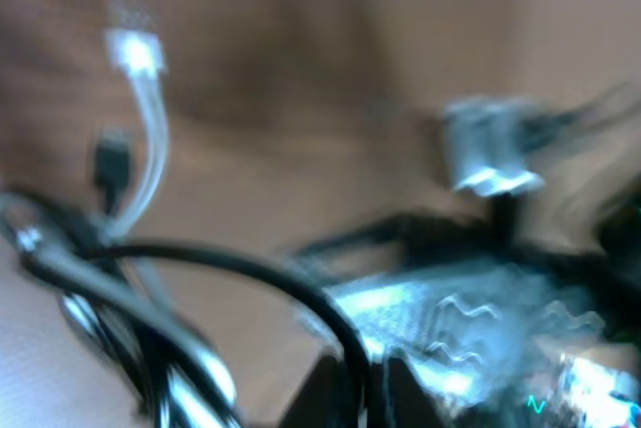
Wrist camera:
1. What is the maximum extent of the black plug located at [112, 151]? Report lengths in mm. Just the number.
45
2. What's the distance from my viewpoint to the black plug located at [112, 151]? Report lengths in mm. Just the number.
230
